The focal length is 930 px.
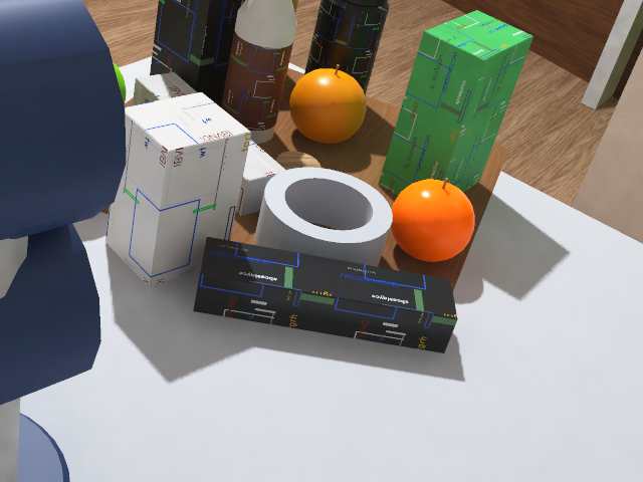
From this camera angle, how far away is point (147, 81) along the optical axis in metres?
0.904

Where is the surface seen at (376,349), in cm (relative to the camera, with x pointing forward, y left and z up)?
(71.8, -4.2, -8.4)

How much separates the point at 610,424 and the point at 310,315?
0.793ft

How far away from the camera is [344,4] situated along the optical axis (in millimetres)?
947

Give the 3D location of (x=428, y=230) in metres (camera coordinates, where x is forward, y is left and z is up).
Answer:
(0.785, -0.090, 0.009)

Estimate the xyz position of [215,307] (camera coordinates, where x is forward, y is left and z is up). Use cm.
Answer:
(70.4, 8.0, -5.1)

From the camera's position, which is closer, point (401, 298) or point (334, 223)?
point (401, 298)

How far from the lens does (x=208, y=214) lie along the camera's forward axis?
715mm

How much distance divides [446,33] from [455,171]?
0.132 metres

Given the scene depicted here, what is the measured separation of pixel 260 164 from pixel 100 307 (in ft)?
0.693

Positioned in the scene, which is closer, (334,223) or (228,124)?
(228,124)

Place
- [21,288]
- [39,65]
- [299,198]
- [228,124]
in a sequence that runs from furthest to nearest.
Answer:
1. [299,198]
2. [228,124]
3. [21,288]
4. [39,65]

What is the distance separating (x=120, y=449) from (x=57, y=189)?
0.274 m

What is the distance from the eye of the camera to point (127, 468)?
57.7cm

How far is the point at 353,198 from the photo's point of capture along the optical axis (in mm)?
813

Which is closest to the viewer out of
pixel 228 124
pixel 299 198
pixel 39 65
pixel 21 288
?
pixel 39 65

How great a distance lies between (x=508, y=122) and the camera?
2.802 m

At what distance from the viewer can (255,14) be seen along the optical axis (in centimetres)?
85.6

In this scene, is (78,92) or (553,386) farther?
(553,386)

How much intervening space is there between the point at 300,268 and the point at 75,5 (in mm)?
379

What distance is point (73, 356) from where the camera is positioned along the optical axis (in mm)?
431

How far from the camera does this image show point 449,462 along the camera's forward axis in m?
0.640

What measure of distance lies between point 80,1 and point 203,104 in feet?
1.128
